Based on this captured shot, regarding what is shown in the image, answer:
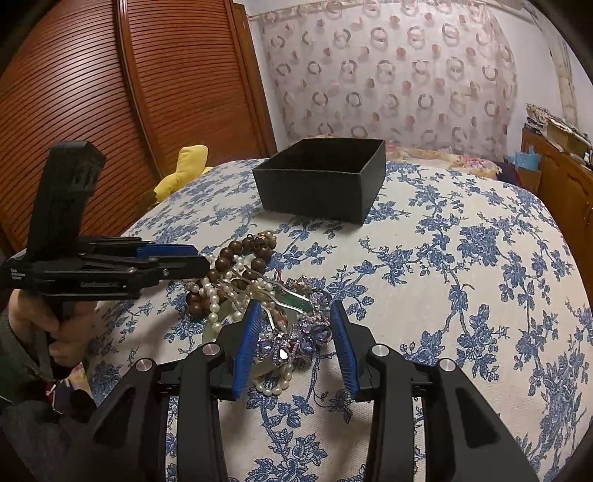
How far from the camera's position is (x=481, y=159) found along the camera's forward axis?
0.93 metres

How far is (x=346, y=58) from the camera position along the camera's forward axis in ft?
4.65

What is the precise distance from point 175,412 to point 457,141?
7.407 feet

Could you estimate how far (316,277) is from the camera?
0.605 ft

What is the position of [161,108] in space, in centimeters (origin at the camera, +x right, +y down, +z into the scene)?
(-56.1, -59.4, 69.9)

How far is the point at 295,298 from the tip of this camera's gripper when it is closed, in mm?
21

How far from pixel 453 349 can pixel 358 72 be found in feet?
7.04

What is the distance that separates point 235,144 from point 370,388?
4.303ft

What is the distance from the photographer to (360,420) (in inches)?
3.74

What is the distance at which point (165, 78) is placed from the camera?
0.65m

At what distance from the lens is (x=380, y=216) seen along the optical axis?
23.1cm

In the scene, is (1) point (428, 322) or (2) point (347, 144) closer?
(1) point (428, 322)

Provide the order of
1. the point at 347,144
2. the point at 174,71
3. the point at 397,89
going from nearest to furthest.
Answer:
the point at 347,144, the point at 174,71, the point at 397,89

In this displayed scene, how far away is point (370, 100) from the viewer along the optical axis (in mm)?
1612

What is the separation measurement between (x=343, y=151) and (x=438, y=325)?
0.855 feet

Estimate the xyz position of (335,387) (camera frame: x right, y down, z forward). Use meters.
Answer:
(0.023, 0.080, 0.114)

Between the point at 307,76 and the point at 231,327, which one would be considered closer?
the point at 231,327

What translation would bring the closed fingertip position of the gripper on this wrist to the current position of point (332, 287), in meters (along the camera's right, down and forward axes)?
(0.027, -0.008, 0.043)

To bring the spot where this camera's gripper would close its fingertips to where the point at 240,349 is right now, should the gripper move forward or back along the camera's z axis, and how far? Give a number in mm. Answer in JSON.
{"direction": "back", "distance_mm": 49}

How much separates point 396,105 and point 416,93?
0.22 meters

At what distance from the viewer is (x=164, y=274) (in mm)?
137

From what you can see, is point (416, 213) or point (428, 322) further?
point (416, 213)

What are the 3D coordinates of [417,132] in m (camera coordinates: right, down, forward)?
(1.076, -1.028, 1.602)

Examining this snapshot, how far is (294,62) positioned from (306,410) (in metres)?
2.39

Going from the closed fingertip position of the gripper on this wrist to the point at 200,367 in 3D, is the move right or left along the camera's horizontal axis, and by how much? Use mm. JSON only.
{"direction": "left", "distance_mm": 34}

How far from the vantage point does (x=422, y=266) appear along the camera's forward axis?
6.59 inches

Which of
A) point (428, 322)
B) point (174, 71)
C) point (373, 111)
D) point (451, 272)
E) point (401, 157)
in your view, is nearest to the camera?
point (428, 322)
